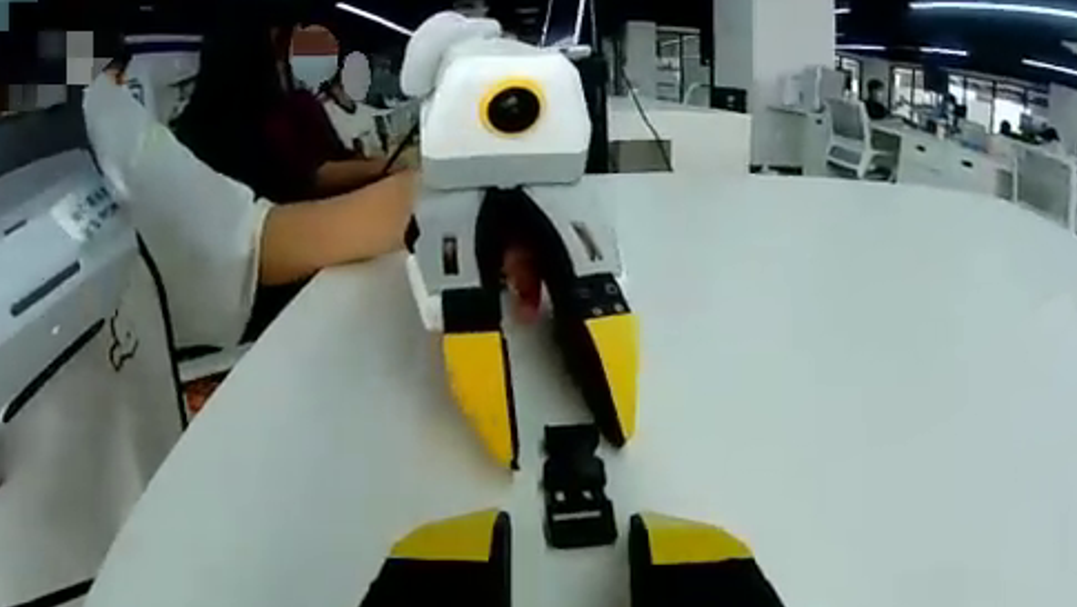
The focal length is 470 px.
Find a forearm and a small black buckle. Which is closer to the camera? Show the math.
Forearm: pixel (307, 236), depth ≈ 33.3 cm
Small black buckle: pixel (580, 521), depth ≈ 13.1 cm
Compare the depths: 13.1 < 33.3
Closer to the camera: small black buckle
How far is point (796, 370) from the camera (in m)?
0.200
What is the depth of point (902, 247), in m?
0.351
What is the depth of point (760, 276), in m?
0.297
